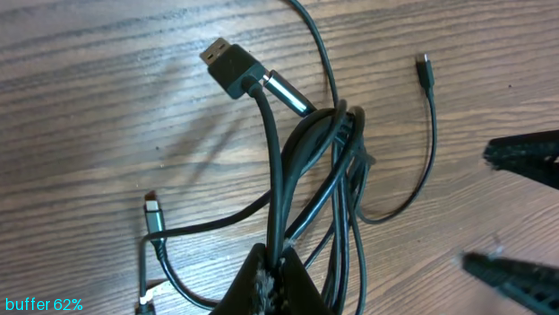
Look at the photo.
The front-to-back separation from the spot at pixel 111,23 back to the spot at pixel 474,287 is 22.6 centimetres.
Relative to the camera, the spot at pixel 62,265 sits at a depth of 17.9 centimetres.
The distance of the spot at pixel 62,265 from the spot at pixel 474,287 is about 46.5 centimetres.
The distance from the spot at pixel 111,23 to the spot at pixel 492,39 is 35.4 centimetres.
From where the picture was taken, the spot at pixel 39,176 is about 16.5 centimetres away.
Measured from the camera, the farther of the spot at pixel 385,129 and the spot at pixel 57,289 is the spot at pixel 385,129.
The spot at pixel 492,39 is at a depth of 30.5 centimetres.
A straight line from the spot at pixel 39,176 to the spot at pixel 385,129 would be 25.9 centimetres long.
